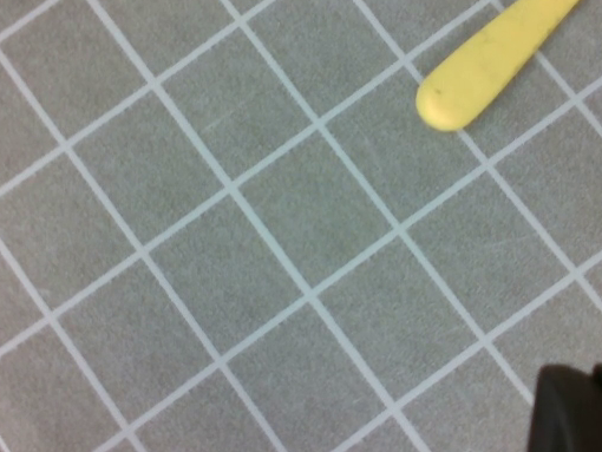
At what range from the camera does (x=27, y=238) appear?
0.26m

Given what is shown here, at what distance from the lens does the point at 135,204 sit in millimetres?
256

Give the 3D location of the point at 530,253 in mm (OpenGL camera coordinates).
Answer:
(80, -9, -249)

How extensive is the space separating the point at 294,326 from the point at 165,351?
0.05 metres

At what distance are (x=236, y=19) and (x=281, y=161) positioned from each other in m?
0.06

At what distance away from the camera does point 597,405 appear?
0.326 ft

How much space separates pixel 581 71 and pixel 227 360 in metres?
0.16

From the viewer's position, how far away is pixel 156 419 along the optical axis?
24.7 centimetres

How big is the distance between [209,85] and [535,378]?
0.15m

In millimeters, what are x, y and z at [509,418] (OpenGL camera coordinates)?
(70, -65, -243)

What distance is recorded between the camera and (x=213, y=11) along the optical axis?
0.865ft

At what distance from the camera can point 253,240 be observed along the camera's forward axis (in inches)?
9.96

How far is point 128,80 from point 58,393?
0.11m

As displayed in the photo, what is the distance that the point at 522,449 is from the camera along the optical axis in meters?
0.24

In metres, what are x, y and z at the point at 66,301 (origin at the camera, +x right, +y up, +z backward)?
(-0.082, -0.027, -0.253)

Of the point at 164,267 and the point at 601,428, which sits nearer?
the point at 601,428

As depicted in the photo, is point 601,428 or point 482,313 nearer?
point 601,428

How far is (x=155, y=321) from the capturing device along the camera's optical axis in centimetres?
25.1

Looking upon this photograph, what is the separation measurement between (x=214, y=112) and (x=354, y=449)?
128 mm

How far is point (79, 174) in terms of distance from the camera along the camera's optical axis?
0.26 m
